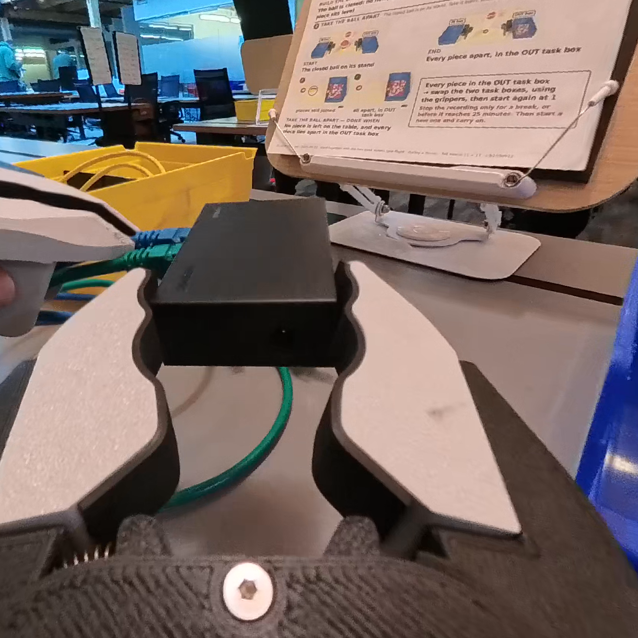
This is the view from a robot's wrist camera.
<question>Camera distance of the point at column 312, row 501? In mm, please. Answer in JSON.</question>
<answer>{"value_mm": 206}</answer>
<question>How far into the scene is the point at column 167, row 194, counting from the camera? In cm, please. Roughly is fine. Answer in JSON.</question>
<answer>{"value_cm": 39}</answer>
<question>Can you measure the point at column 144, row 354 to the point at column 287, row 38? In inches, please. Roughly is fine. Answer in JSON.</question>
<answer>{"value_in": 83}</answer>
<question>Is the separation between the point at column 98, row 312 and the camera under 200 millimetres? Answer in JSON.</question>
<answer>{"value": true}</answer>
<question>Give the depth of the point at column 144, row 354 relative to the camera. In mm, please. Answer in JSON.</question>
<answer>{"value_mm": 92}</answer>
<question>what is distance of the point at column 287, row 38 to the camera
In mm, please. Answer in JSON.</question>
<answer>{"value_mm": 1788}</answer>
